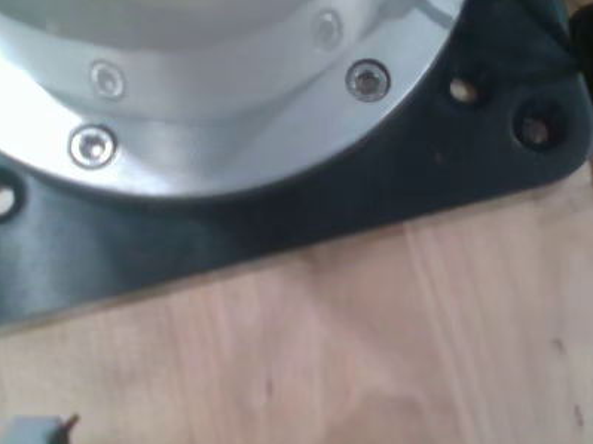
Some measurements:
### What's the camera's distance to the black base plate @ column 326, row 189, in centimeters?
About 16.9 centimeters

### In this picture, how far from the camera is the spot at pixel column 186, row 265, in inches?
About 7.2 inches

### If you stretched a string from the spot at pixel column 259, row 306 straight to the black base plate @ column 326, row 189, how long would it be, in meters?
About 0.031 meters

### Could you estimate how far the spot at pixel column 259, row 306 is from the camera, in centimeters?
About 18.5 centimeters

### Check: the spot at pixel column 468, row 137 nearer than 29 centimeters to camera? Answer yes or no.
Yes

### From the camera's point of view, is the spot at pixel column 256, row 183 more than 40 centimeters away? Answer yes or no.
No

